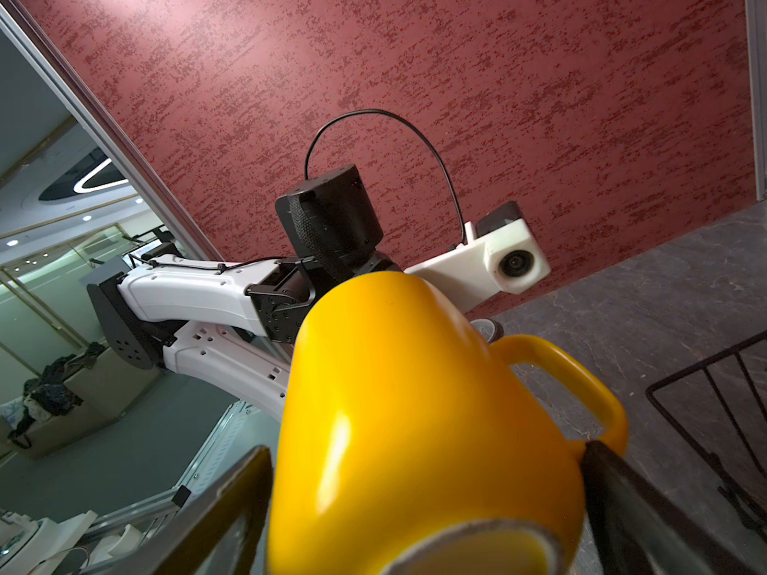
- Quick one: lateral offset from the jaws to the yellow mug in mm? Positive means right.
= 2
